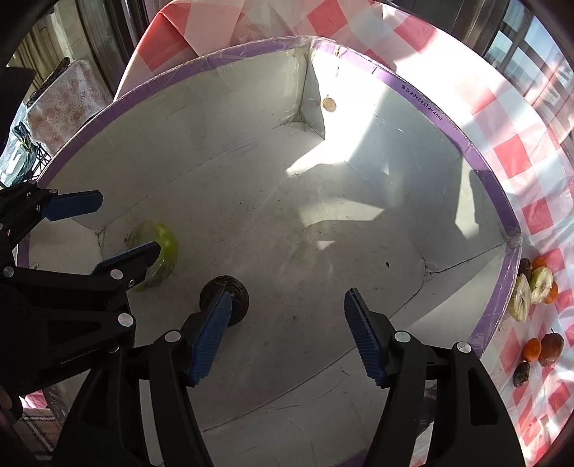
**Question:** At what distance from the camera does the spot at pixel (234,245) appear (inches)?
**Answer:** 7.7

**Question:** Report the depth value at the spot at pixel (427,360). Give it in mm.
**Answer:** 63

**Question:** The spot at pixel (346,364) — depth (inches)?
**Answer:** 6.1

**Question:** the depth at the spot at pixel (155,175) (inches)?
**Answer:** 7.7

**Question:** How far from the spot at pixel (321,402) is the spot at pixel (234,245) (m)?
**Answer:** 0.149

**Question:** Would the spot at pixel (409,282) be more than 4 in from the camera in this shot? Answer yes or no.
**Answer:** yes

